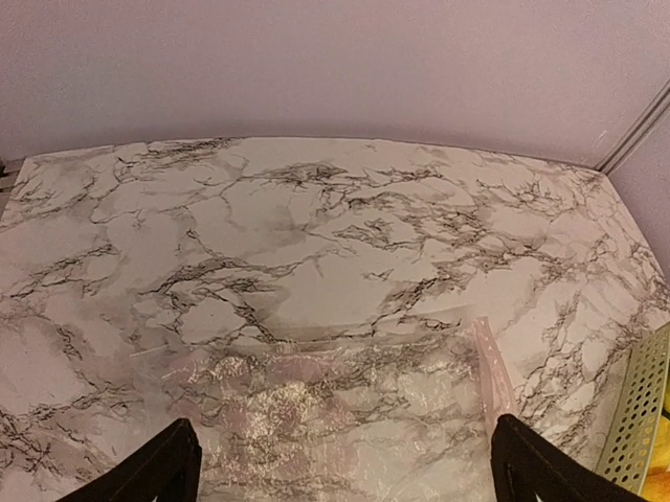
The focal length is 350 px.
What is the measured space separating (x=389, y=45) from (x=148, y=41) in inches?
11.02

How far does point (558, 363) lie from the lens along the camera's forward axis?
1.162ft

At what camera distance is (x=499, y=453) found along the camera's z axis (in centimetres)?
8.5

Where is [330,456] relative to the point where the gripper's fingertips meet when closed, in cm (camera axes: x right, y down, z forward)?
(-1.0, 10.8, 16.3)

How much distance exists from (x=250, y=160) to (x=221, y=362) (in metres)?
0.242

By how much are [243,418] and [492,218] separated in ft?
1.295

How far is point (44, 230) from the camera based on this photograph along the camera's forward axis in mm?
289

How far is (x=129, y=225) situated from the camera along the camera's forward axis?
1.051 feet

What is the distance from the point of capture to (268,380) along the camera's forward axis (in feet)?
0.917

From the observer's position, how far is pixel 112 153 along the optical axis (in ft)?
1.194

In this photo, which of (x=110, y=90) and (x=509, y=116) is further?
(x=509, y=116)

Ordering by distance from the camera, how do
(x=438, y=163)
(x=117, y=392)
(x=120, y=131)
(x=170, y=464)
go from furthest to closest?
(x=438, y=163) → (x=120, y=131) → (x=117, y=392) → (x=170, y=464)

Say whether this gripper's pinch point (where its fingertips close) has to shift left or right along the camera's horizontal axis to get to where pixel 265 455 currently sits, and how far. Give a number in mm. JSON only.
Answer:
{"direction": "left", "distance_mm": 61}

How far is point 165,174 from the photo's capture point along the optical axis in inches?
14.40

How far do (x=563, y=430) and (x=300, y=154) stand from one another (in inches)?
17.97

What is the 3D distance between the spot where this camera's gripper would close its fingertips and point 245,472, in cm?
19.7

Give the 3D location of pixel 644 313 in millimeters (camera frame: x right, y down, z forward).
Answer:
(520, 95, 448)

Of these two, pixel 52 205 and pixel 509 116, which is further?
pixel 509 116

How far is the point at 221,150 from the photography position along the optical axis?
404mm

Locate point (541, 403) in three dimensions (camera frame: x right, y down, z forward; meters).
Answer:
(0.219, 0.159, 0.322)

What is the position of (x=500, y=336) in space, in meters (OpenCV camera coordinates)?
(0.175, 0.086, 0.356)

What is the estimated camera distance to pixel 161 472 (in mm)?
70

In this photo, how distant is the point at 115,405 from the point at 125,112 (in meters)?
0.335

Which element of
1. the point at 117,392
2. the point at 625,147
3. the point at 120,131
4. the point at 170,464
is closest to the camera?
the point at 170,464

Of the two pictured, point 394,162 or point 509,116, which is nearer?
point 394,162

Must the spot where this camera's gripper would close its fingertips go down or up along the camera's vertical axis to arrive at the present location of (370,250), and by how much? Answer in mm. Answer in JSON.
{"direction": "up", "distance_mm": 61}

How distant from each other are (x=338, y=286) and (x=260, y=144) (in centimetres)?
21.3
